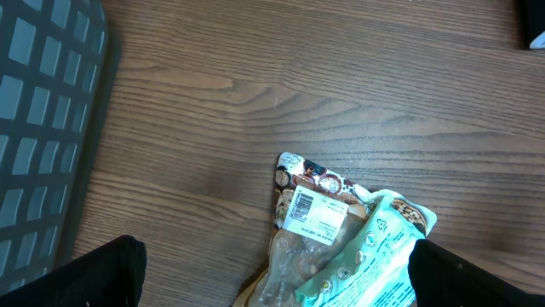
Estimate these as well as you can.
(1) Of pixel 523,257 and pixel 363,286, which one is farther from the camera?
Options: pixel 363,286 | pixel 523,257
Solution: pixel 523,257
(2) Of pixel 477,147 and pixel 59,29, which one is farther from the camera?
Options: pixel 477,147 | pixel 59,29
Solution: pixel 477,147
(3) For this image, determine the depth of pixel 211,72.
Options: 28.6 cm | 43.3 cm
Solution: 28.6 cm
(4) Check: pixel 132,97 nearer than 58 cm to camera?
Options: No | Yes
Solution: Yes
(5) Please tell me the depth of pixel 192,179 as seen from the camera.
Options: 177.7 cm | 28.0 cm | 96.0 cm | 51.9 cm
Solution: 28.0 cm
(6) What is the Euclidean distance between pixel 59,29 and pixel 192,179?
Options: 15.9 cm | 9.7 cm
Solution: 15.9 cm
